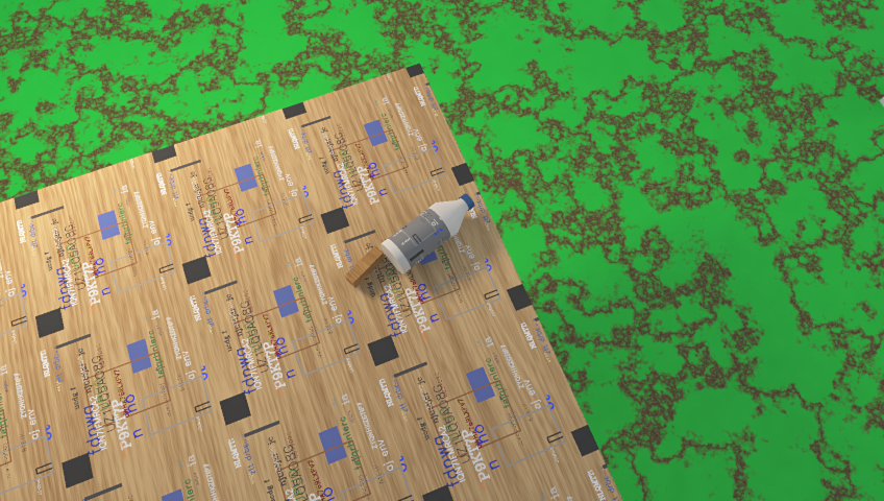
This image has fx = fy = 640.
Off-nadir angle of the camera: 21°
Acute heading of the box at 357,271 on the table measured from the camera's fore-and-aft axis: 42°
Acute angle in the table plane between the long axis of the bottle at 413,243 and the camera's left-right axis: 40°
